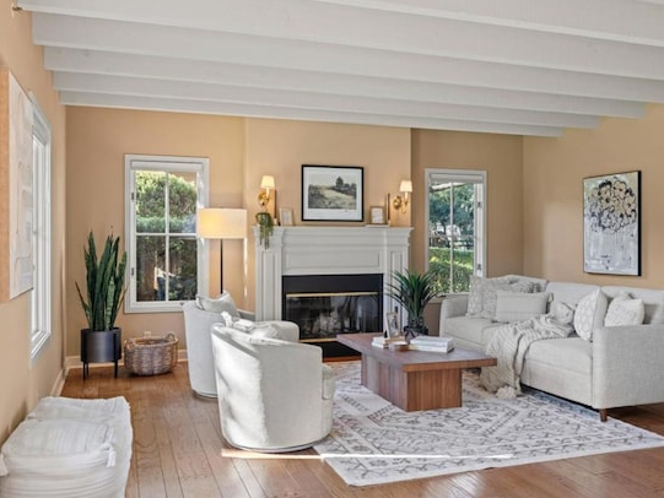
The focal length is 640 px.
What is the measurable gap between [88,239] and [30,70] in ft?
8.73

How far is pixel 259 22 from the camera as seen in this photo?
3.49 metres

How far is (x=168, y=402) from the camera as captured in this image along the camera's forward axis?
4896 mm

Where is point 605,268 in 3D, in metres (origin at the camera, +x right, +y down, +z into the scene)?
(2.74, 0.19, 6.38)

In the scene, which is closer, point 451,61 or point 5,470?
point 5,470

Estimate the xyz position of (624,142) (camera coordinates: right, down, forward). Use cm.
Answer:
(284, -103, 620)

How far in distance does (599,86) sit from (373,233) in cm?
273

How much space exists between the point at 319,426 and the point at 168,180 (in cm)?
370

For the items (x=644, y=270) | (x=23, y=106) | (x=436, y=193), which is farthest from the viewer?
(x=436, y=193)

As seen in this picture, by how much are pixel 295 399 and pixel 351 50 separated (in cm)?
228

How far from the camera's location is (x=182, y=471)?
11.2 feet

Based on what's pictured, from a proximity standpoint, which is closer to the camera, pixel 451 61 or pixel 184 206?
pixel 451 61

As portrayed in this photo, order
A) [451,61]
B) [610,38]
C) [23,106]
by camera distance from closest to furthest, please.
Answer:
[23,106], [610,38], [451,61]

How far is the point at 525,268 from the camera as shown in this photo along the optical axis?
7.80 metres

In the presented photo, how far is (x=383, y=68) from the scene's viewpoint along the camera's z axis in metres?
4.35

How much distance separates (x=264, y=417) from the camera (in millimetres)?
3619

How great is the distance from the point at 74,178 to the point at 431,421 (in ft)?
13.7

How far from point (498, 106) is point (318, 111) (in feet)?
5.31

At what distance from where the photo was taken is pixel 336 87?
482 cm

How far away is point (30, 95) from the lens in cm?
340

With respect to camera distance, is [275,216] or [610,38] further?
[275,216]

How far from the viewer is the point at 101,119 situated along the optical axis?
6.36m

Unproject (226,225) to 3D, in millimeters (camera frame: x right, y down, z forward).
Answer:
(-1003, -227, 6107)
